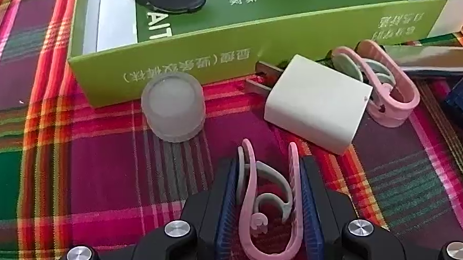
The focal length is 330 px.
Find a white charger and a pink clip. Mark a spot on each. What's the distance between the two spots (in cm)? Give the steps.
White charger: pixel (313, 101), depth ≈ 13.3 cm
Pink clip: pixel (392, 106), depth ≈ 13.8 cm
Gap in the image plane ≈ 3.7 cm
Depth gap = 13.8 − 13.3 = 0.5 cm
Straight-line distance = √(gap in the image plane² + depth gap²) = √(3.7² + 0.5²) = 3.7 cm
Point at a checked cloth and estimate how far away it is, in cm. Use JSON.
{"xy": [23, 170], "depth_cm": 11.9}
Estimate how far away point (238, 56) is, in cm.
14.8
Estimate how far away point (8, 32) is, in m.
0.17
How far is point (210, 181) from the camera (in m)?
0.13
